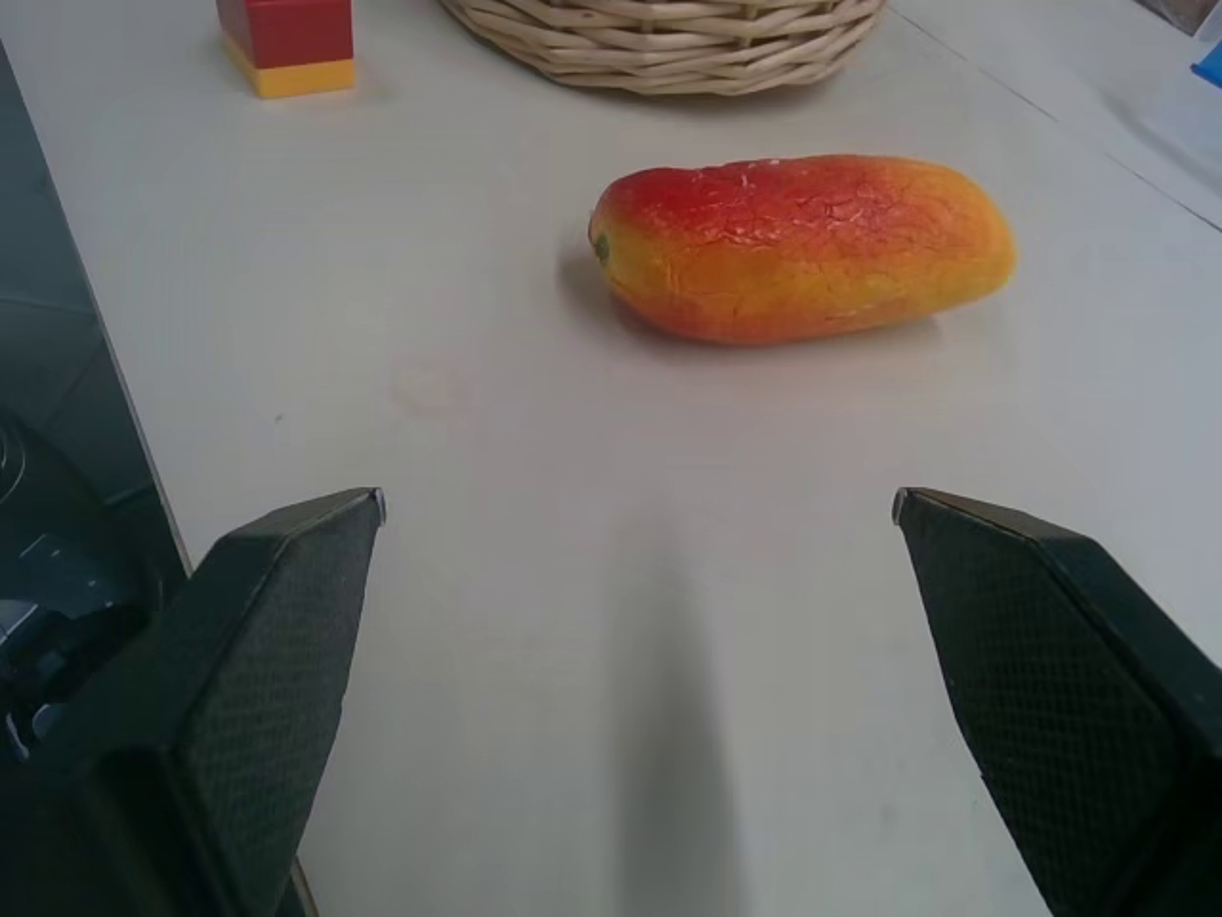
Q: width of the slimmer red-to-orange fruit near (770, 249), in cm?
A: Approximately 4.4 cm.
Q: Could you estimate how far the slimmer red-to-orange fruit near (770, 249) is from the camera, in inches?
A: Looks like 7.0 in.
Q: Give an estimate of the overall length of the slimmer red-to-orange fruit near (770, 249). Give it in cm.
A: Estimated 10.9 cm.
